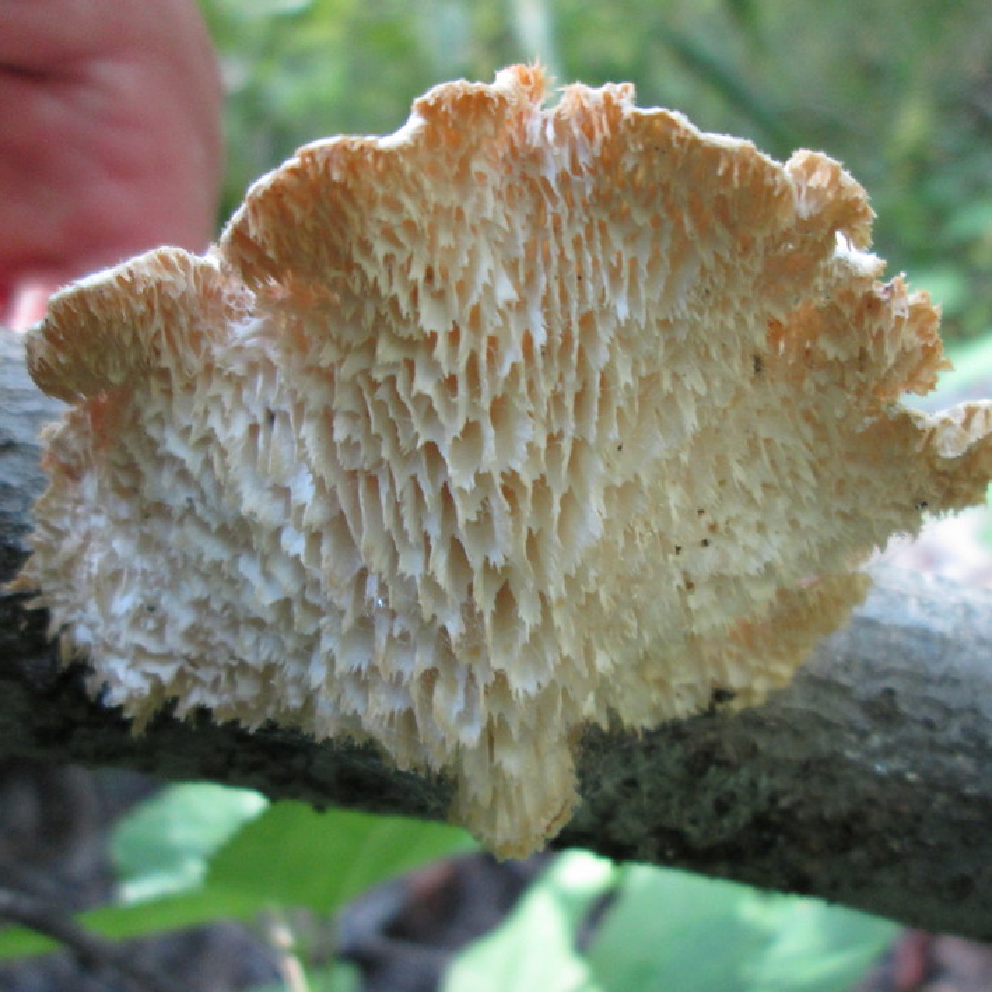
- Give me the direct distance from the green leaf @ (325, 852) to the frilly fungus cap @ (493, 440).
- About 2.2 in.
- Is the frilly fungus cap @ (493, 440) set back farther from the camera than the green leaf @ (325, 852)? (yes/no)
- No.
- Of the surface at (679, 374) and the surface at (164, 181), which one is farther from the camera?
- The surface at (164, 181).
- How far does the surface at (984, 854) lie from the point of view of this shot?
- About 3.5 in.
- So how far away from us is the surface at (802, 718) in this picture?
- About 3.4 in.
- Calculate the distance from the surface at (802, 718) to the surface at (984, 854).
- About 0.7 in.
